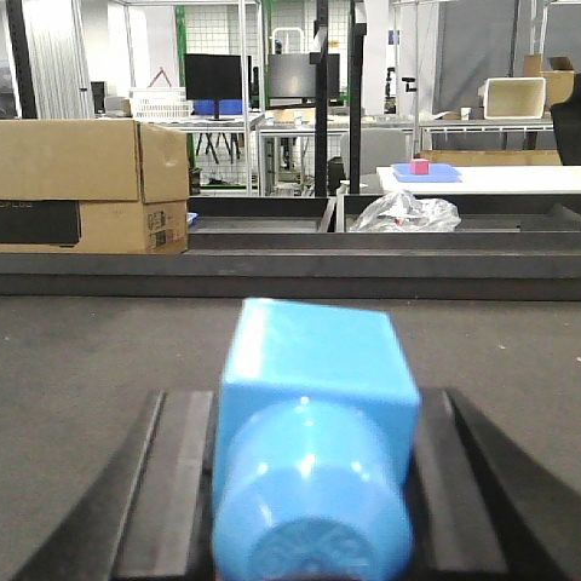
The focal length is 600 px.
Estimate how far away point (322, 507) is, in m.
0.074
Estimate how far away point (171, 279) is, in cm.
98.9
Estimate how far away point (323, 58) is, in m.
1.740
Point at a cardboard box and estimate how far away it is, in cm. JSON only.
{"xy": [1, 187], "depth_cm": 98.2}
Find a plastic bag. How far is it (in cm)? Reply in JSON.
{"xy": [396, 212], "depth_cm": 166.3}
